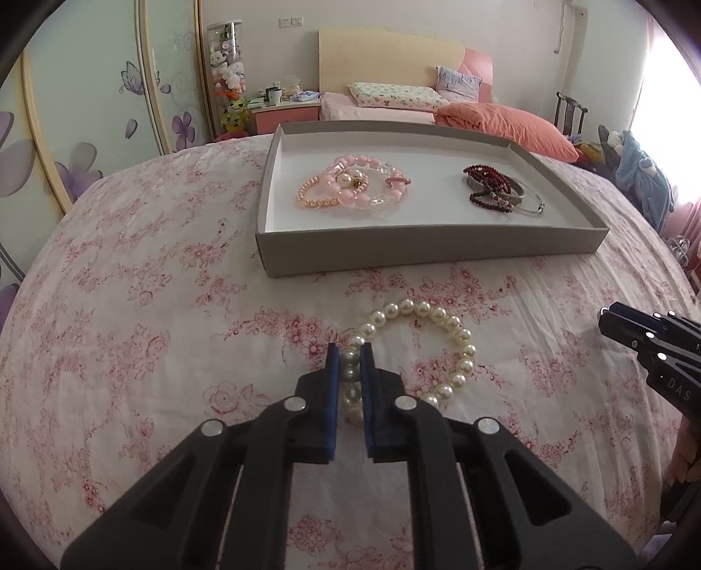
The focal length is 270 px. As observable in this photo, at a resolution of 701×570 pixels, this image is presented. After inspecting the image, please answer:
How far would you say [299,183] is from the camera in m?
0.229

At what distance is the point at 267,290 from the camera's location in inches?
6.08

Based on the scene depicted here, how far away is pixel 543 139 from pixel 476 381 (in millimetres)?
1397

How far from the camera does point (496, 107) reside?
995 millimetres

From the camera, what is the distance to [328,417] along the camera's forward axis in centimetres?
7.5

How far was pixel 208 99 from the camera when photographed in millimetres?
1475

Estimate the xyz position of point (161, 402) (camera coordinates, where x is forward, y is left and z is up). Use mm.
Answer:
(105, 98, -60)

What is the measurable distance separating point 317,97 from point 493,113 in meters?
1.211

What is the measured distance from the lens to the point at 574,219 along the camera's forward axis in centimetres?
21.9

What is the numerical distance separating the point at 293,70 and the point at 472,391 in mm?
2205

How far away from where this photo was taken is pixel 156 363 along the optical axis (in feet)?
0.389

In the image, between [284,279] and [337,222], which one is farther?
[337,222]

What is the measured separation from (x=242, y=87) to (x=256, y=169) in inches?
73.23

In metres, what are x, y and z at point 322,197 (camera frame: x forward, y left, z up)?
(0.212, 0.022, 0.073)

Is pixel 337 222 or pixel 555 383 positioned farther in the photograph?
pixel 337 222

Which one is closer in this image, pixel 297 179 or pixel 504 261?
pixel 504 261

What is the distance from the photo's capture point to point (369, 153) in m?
0.273

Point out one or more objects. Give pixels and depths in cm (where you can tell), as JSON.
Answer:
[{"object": "grey cardboard tray", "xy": [429, 245], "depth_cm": 15.5}, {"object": "white pearl bracelet", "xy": [419, 346]}, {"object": "floral bedspread", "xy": [132, 328], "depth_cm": 13.0}]
